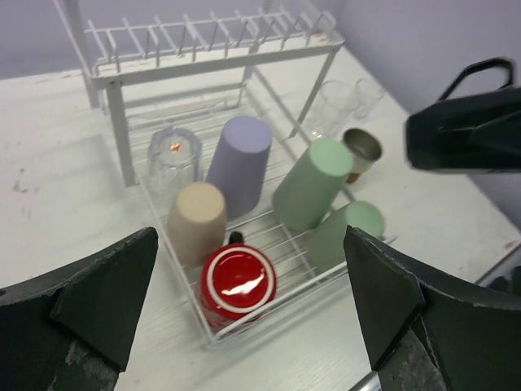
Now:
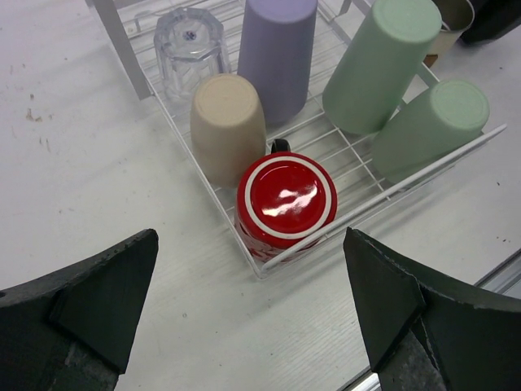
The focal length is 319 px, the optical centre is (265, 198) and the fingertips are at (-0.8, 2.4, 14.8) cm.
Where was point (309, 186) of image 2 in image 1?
[257, 272]
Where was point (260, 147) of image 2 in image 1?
[221, 237]
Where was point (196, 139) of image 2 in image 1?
[173, 228]
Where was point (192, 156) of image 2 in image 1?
[166, 240]
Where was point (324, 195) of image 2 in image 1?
[267, 279]
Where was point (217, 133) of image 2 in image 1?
[191, 226]
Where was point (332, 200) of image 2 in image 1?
[273, 284]
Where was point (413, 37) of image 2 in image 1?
[335, 172]
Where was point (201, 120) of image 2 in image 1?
[180, 216]
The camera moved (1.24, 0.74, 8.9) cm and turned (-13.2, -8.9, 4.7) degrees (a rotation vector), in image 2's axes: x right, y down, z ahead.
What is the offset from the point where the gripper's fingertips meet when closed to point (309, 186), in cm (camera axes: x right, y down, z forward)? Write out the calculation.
Same point in image 1: (257, 272)
Lens distortion: small
Corrected for the turn = (257, 272) rotated by (13.2, 8.9, -4.7) degrees = (310, 196)
Parallax in y = 196 - 186 = 10 px
Pixels from centre = 196 - 198 = -2 px
Depth = (focal length · move down - pixels from centre · move ahead) / parallax = (319 · 0.74 - (-2) · 8.9) / 10 = (236.06 - (-17.8)) / 10 = 253.86 / 10 = 25.4 cm
Right of the camera = (x - centre x) · depth / focal length = (309 - 265) · 25.4 / 319 = 3.5 cm
Down from the camera = (y - centre y) · depth / focal length = (186 - 198) · 25.4 / 319 = -1.0 cm
From the fingertips = (right, down, depth) - fingertips = (3.5, -1.0, 25.4) - (-0.8, 2.4, 14.8) = (4.3, -3.4, 10.6) cm
Between the fingers? no
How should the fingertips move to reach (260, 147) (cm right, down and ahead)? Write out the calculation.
Same point in image 1: (221, 237)
Lens distortion: small
Corrected for the turn = (221, 237) rotated by (13.2, 8.9, -4.7) degrees = (271, 165)
Parallax in y = 165 - 147 = 18 px
Pixels from centre = 165 - 198 = -33 px
Depth = (focal length · move down - pixels from centre · move ahead) / parallax = (319 · 0.74 - (-33) · 8.9) / 18 = (236.06 - (-293.7)) / 18 = 529.76 / 18 = 29.4 cm
Right of the camera = (x - centre x) · depth / focal length = (260 - 265) · 29.4 / 319 = -0.5 cm
Down from the camera = (y - centre y) · depth / focal length = (147 - 198) · 29.4 / 319 = -4.7 cm
From the fingertips = (right, down, depth) - fingertips = (-0.5, -4.7, 29.4) - (-0.8, 2.4, 14.8) = (0.3, -7.1, 14.6) cm
Between the fingers? no
